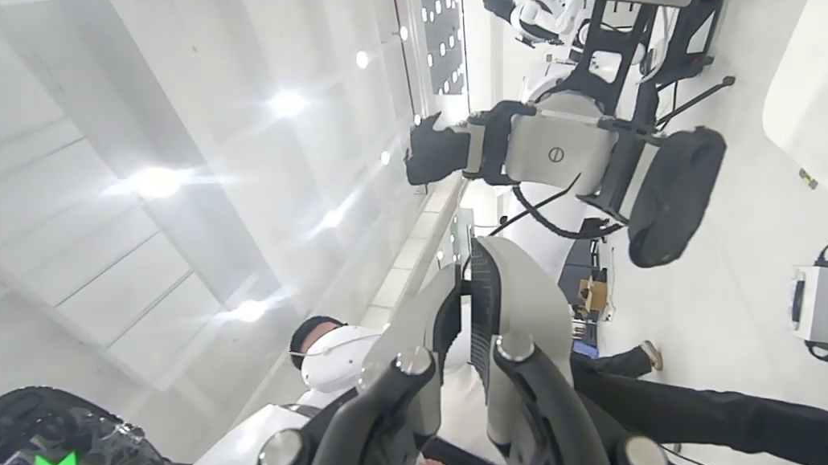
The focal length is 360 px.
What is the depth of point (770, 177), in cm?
157.2
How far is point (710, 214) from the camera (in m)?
2.083
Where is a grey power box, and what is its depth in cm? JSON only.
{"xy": [816, 283], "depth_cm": 116.1}
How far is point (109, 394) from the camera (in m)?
3.592
